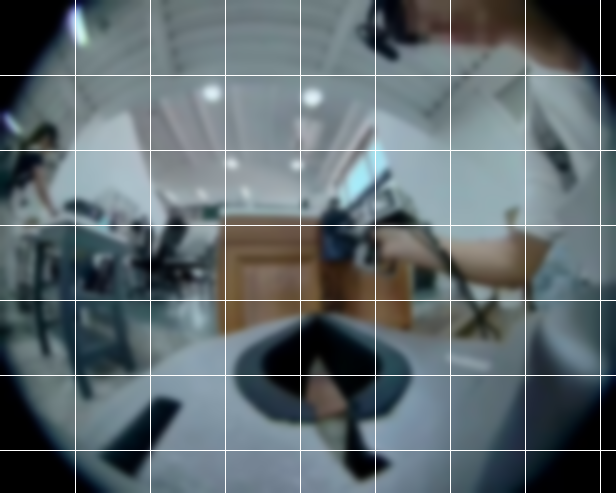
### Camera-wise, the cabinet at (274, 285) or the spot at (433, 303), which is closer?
The cabinet at (274, 285).

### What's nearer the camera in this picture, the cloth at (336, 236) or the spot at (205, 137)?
The cloth at (336, 236).

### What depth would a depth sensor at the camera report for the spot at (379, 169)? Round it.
369 centimeters.

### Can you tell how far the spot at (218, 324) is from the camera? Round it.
29 centimeters.

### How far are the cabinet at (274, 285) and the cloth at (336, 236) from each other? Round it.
20 centimeters.

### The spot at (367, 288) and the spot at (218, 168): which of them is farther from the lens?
The spot at (218, 168).

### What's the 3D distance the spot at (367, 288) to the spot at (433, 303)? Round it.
102 centimeters.

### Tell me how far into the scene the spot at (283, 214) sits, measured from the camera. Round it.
38 centimeters.

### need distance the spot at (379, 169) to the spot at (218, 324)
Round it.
464 centimeters.

